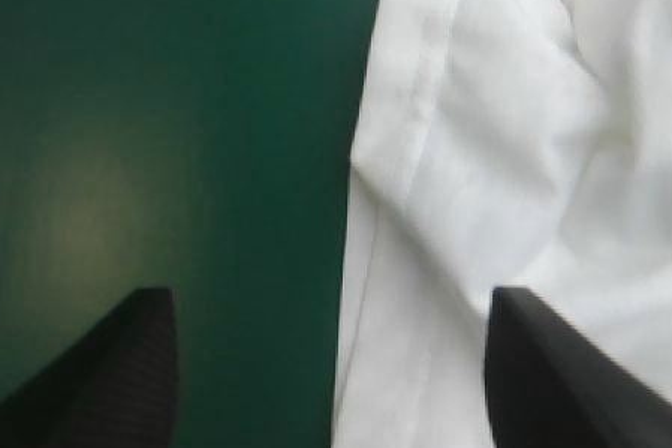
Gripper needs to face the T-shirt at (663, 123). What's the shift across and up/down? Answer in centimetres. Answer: Right 9.3 centimetres; up 0.4 centimetres.
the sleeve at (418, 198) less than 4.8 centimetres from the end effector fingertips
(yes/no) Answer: No.
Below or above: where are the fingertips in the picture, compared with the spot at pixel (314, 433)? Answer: Above.
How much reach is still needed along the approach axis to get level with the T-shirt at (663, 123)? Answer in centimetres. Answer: 9.4 centimetres.
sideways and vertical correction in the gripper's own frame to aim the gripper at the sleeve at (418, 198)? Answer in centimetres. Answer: Right 2.7 centimetres; down 2.4 centimetres.
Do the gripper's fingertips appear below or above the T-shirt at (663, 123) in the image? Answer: Below.
